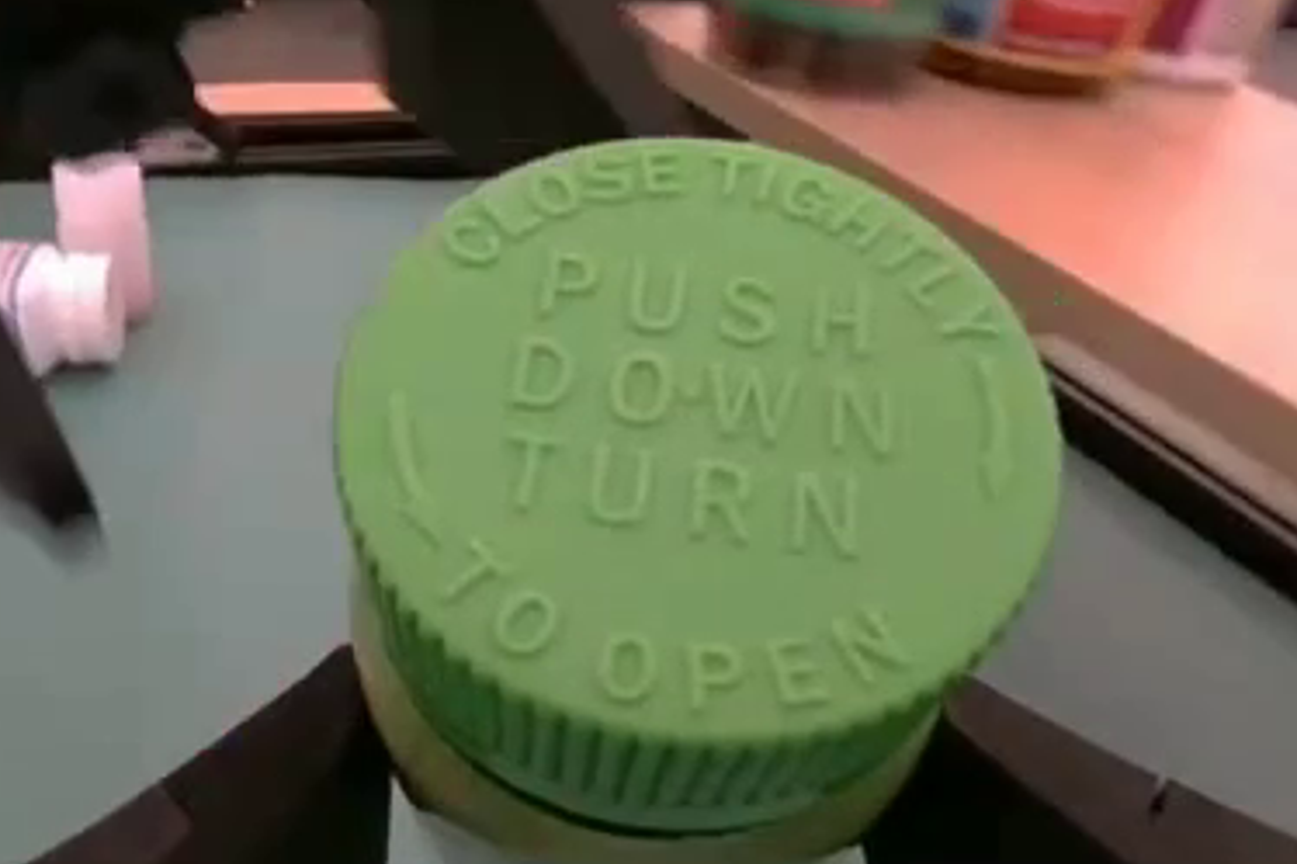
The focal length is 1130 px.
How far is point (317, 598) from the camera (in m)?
0.333
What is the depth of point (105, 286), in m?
0.398
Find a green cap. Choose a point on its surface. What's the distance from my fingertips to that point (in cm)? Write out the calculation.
Where the fingertips would meet: pixel (612, 682), depth ≈ 10.9 cm
Green cap: pixel (702, 438), depth ≈ 7.0 cm
Forward = object depth − fingertip depth = 7.0 − 10.9 = -3.9 cm
Right of the fingertips ≈ 0.2 cm
Down from the fingertips ≈ -2.2 cm
Straight-line distance = √(forward² + right² + down²) = √((-3.9)² + 0.2² + (-2.2)²) = 4.5 cm
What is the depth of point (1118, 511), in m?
0.422
